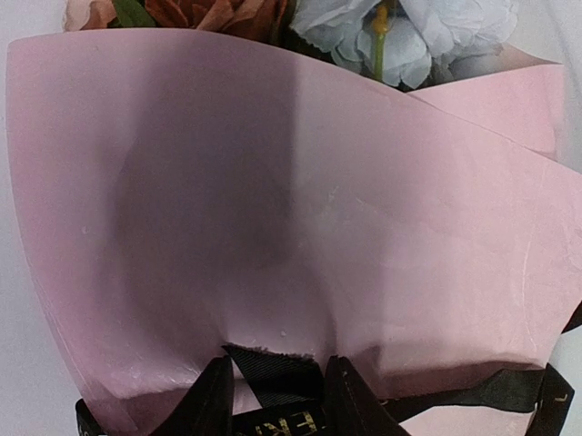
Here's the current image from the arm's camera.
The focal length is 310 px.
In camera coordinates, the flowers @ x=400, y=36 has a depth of 8.2 centimetres.
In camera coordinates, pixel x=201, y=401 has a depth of 6.5 centimetres.
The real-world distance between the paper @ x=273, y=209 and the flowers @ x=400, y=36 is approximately 6.8 centimetres.
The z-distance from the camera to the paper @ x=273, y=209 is 8.8 centimetres.
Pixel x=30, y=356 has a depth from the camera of 12.5 centimetres.
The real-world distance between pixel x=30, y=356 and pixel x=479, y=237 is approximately 23.3 centimetres.
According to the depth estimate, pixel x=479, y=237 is 9.7 centimetres from the camera.
